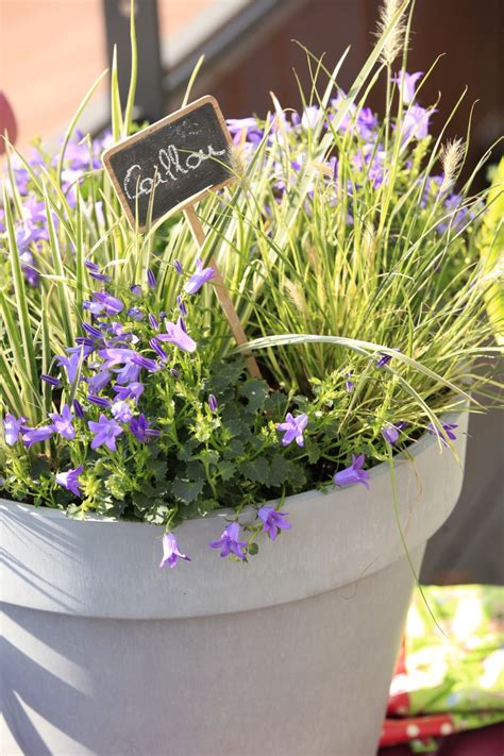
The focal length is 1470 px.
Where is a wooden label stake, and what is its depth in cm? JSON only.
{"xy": [178, 179], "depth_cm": 103.3}
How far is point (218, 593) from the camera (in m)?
0.999
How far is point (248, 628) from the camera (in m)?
1.027
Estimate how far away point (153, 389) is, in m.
1.011
